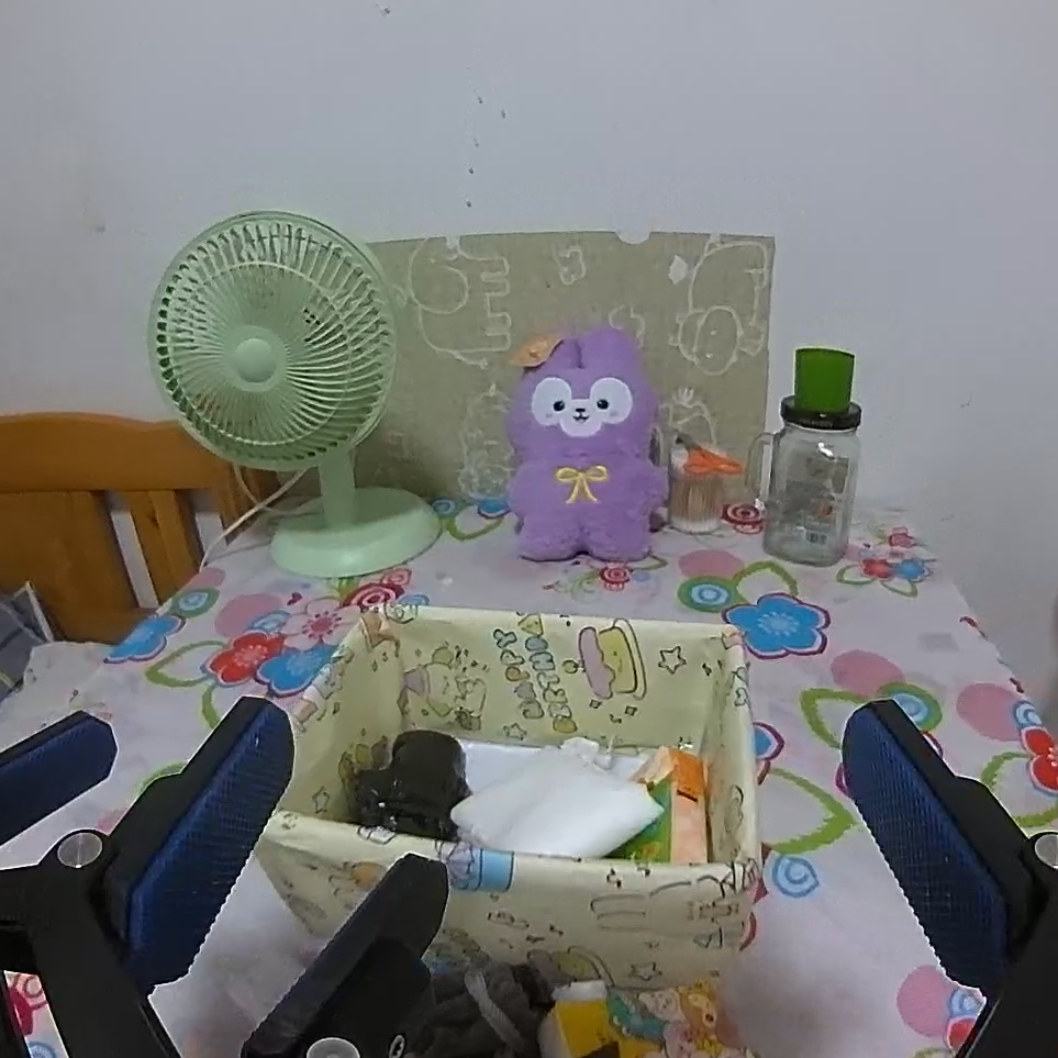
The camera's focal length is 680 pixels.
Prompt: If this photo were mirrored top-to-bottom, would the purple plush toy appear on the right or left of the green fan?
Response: Right.

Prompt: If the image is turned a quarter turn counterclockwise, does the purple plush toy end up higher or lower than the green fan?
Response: Higher.

